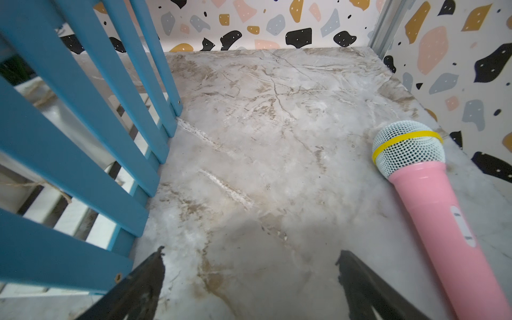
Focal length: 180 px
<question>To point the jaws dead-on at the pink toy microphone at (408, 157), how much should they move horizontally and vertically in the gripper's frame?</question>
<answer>Right: 12.8 cm; up: 2.2 cm</answer>
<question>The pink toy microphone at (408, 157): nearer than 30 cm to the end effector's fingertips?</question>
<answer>Yes</answer>
